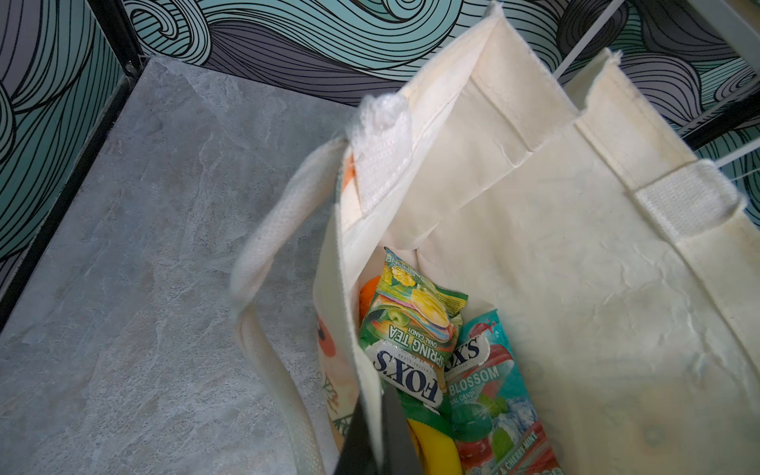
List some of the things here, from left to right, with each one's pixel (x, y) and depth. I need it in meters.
- orange object: [367, 292], 0.289 m
- green candy bag: [411, 325], 0.276 m
- yellow object: [438, 455], 0.237 m
- teal candy bag: [496, 428], 0.247 m
- cream canvas tote bag: [620, 267], 0.190 m

